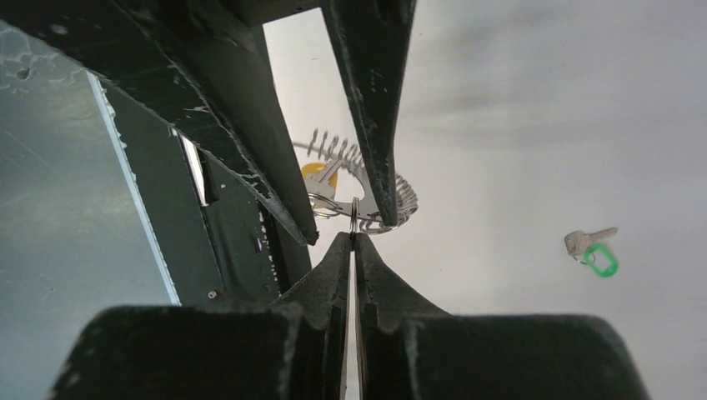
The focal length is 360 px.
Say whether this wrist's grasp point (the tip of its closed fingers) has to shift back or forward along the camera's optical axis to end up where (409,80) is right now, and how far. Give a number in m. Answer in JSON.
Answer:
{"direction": "forward", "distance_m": 0.172}

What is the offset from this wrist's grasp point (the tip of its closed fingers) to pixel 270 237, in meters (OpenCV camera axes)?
(-0.089, 0.022, 0.231)

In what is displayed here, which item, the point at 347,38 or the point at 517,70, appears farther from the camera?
the point at 517,70

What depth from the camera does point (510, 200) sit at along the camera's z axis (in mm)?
358

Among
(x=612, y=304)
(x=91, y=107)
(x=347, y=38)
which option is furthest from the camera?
(x=612, y=304)

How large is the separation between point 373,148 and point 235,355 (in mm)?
76

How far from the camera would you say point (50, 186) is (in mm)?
363

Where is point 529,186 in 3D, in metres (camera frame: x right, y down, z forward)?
(0.171, -0.014, 0.352)

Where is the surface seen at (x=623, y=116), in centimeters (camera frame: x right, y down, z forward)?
(24.5, -7.7, 32.6)

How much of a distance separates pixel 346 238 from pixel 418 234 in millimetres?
251

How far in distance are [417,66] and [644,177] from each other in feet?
0.811

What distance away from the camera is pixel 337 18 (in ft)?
0.231

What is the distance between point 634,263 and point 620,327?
0.083 m

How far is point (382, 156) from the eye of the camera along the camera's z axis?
0.103m

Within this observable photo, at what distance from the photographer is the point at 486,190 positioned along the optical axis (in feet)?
1.166

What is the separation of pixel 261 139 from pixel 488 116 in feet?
0.913

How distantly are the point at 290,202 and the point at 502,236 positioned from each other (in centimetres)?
31.0

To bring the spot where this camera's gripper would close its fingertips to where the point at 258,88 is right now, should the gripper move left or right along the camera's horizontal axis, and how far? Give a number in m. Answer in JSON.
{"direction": "left", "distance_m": 0.028}

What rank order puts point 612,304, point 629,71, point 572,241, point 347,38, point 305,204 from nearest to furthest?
point 347,38
point 305,204
point 629,71
point 572,241
point 612,304

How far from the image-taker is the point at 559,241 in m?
0.372

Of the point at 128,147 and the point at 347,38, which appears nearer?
the point at 347,38

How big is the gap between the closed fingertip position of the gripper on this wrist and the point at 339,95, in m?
0.212

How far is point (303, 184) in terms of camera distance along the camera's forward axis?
5.29 inches

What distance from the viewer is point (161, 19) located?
2.59 inches

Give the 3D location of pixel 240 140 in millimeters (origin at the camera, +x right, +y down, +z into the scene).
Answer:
(-30, -16, 94)

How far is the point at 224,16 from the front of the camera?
3.85 inches

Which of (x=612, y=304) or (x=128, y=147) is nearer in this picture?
(x=128, y=147)
